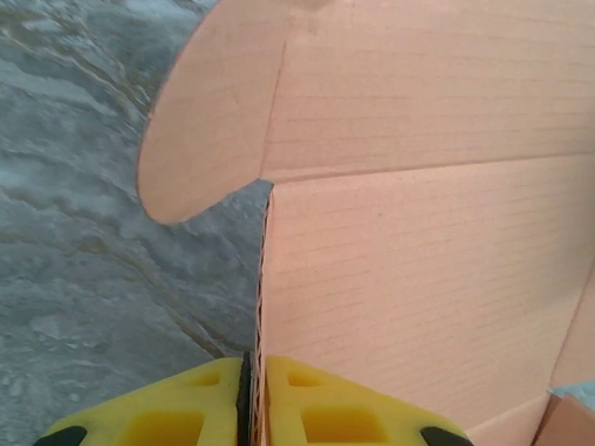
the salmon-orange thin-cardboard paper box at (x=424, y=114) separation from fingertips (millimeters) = 66
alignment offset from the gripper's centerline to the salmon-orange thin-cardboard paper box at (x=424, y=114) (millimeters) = 36 to the right, then 48 up
